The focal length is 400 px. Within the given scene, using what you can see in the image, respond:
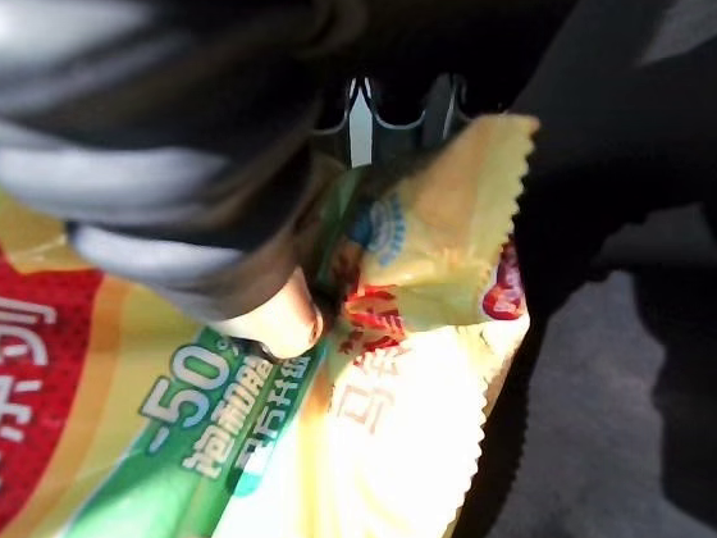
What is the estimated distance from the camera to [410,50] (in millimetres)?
98

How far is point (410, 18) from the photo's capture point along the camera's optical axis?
0.08m

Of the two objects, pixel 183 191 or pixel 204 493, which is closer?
pixel 183 191

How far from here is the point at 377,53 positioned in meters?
0.09

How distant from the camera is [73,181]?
0.177ft

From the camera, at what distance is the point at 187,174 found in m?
0.06

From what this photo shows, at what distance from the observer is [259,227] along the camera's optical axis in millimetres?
72

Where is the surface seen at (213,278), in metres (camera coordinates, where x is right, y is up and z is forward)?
(-0.026, -0.002, 0.071)

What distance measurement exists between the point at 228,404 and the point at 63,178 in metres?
0.06

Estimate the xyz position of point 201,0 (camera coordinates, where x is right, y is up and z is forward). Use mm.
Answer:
(-18, 30, 48)

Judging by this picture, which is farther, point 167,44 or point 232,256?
point 232,256

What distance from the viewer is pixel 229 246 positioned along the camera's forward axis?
7.0 centimetres

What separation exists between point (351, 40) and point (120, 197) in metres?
0.05

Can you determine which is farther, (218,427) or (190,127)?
(218,427)

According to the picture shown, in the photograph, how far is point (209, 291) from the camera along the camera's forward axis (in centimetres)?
7.5

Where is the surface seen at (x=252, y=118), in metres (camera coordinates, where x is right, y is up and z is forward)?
(-0.015, 0.021, 0.059)

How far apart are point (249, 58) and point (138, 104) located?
0.02 meters

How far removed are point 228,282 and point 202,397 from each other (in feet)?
0.11

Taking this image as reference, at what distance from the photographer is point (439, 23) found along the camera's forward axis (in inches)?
3.60

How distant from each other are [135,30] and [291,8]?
0.02 meters
